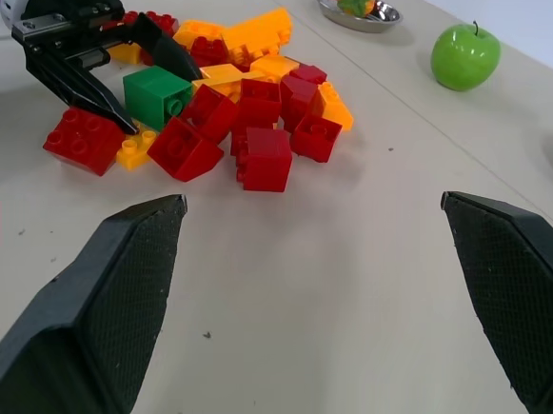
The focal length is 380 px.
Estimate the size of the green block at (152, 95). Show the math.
True span ~ 4.1 cm
Edges: (140, 121), (165, 71)
Span in the image = sqrt((165 - 140)**2 + (121 - 71)**2) = 56 px
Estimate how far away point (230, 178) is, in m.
0.261
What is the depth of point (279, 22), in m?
0.344
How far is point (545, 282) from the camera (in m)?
0.064
